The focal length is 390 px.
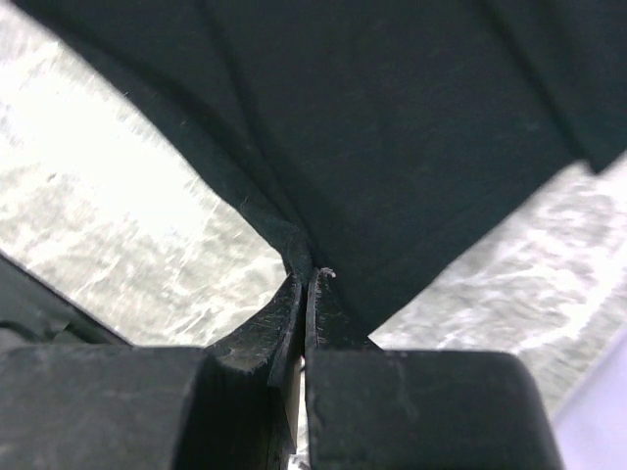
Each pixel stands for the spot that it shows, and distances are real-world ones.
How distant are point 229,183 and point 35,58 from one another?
0.181m

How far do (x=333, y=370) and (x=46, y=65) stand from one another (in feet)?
1.146

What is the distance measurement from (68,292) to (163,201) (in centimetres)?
10.5

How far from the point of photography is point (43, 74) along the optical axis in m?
0.282

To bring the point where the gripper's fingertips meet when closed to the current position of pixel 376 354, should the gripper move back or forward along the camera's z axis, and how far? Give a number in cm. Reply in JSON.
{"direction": "back", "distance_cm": 11.6}

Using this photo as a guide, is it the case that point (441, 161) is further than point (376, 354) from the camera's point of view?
Yes

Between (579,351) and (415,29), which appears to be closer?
(415,29)

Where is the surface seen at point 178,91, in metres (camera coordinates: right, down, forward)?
(-0.095, -0.094, 0.254)

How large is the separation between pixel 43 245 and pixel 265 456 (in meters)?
0.309

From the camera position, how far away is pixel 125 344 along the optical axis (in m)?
0.301

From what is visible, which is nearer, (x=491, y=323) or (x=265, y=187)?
(x=265, y=187)

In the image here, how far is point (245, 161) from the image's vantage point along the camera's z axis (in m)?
0.249

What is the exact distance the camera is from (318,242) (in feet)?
0.842

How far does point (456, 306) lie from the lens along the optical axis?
298 mm

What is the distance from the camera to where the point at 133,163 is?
0.288 metres

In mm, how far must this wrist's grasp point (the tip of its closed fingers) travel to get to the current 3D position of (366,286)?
124

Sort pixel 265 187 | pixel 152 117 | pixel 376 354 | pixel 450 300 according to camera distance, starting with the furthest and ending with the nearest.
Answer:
pixel 450 300
pixel 152 117
pixel 265 187
pixel 376 354

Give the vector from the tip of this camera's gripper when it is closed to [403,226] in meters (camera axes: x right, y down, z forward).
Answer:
(0.060, -0.023, 0.107)

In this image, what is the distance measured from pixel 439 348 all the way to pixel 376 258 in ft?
0.328

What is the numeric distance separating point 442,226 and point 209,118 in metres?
0.170

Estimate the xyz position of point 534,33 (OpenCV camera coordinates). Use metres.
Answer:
(0.153, -0.143, 0.273)

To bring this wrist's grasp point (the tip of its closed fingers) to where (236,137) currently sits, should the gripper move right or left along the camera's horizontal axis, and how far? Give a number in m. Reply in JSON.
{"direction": "left", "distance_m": 0.049}

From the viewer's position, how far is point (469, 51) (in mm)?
276

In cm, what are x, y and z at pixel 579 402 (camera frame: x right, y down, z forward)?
(20.7, 13.6, 30.5)

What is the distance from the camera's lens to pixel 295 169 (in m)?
0.249

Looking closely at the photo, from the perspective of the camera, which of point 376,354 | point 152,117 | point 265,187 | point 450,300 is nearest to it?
point 376,354

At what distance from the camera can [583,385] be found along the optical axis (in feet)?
0.997
